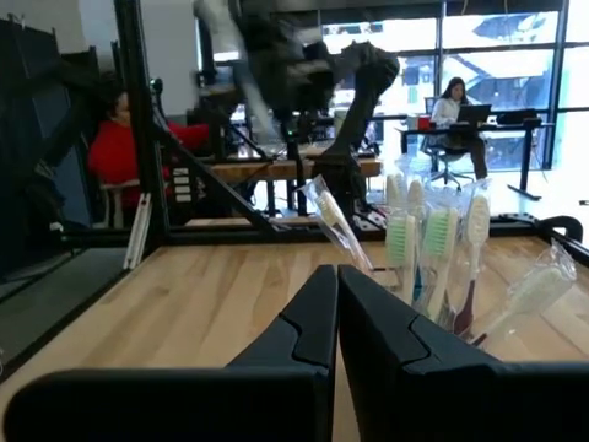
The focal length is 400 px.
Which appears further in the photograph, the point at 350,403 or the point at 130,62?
the point at 130,62

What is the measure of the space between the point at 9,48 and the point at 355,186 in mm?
3240

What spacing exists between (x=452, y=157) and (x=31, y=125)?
3.53 m

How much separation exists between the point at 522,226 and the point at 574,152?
4297 millimetres

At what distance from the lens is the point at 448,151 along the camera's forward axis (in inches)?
144.86

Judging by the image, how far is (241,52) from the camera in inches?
19.03

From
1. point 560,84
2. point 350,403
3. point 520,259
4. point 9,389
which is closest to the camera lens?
point 350,403

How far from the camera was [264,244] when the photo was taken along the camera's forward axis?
751 millimetres

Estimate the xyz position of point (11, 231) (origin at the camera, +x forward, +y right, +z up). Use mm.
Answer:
(2797, -1964, -73)

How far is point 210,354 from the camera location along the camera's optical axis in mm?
432

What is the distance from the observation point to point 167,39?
3.37m

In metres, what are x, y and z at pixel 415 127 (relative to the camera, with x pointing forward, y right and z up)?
(3.638, 1.116, 0.865)

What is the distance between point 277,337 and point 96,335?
486 millimetres

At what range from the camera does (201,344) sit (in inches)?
17.74

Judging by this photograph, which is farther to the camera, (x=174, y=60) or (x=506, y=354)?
(x=174, y=60)

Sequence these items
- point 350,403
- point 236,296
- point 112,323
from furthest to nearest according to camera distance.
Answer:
point 236,296, point 112,323, point 350,403

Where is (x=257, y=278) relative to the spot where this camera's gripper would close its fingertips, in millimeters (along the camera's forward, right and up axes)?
(505, -70, -70)

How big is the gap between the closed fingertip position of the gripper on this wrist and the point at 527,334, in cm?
41.5

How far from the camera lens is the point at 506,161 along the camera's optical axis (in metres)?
3.96

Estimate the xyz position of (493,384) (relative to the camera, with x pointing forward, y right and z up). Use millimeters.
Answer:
(38, 19, -16)

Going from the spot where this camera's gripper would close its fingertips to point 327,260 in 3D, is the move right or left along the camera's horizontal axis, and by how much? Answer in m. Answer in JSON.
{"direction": "right", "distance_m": 0.041}

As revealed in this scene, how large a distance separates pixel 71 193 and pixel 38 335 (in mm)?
3269

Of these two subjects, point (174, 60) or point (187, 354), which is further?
point (174, 60)

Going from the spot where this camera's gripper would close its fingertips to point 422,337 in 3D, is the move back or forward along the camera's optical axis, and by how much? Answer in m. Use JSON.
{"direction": "back", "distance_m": 0.043}

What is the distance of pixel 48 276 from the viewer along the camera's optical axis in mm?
2804

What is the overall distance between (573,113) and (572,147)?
35.4 cm

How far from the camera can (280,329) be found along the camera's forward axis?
2.72 inches
